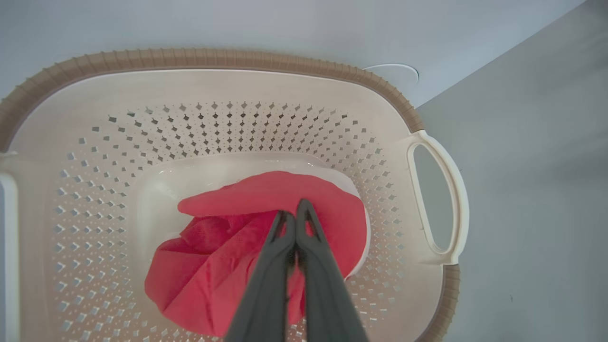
how far away is the basket at x=228, y=128 from the camera in this shot
A rough figure will do. Answer in a sentence.
The photo places the basket at x=228, y=128 at a depth of 255 mm.
What's the distance to the spot at pixel x=289, y=115 from the camera position? A rough figure will do. Answer in a sentence.
Seen from the camera, the spot at pixel x=289, y=115 lies at a depth of 246 mm.
Tell me how far into the scene the spot at pixel x=217, y=93 sits, measured from the camera. A rough figure will do. Answer in a sentence.
The distance between the lens and the spot at pixel x=217, y=93 is 207 mm.
Let me know the depth of the spot at pixel x=156, y=114. A rough figure will do. Answer in a sentence.
From where the picture was taken, the spot at pixel x=156, y=114 is about 212 mm away.
